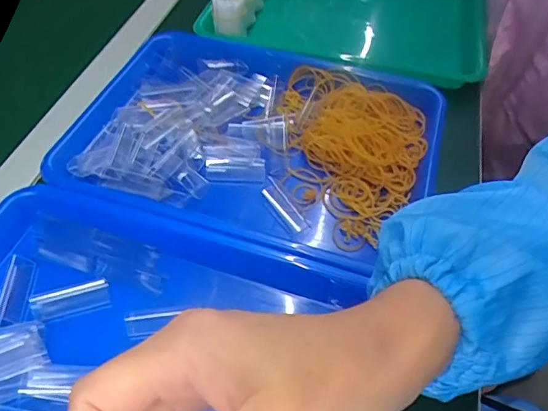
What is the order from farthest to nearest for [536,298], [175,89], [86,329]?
[175,89], [86,329], [536,298]

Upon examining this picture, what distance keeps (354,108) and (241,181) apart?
14.0cm

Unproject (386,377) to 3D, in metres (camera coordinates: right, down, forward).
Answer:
(0.039, 0.060, 0.165)

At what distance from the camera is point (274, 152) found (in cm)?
45.6

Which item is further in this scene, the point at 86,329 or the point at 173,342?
the point at 86,329

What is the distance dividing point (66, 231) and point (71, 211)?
0.02m

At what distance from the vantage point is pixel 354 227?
0.40 m

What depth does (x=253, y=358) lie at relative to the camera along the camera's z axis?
0.513 feet

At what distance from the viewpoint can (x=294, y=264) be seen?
359 millimetres

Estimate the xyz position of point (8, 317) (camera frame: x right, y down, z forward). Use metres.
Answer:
(-0.189, 0.080, 0.334)

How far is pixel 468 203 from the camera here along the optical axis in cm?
23.7

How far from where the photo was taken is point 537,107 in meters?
0.52

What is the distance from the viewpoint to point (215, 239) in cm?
36.6

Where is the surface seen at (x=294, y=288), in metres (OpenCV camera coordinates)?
(0.016, 0.064, 0.365)

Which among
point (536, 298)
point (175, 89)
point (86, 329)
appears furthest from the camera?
point (175, 89)

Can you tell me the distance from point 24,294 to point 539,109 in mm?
524

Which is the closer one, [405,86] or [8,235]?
[8,235]

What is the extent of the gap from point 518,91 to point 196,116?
35.0cm

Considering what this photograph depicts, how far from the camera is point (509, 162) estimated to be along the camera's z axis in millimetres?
609

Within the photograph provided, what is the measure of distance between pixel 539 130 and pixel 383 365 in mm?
454

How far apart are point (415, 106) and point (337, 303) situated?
0.25 meters

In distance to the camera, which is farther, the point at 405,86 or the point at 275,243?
the point at 405,86

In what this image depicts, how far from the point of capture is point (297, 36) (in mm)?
1210
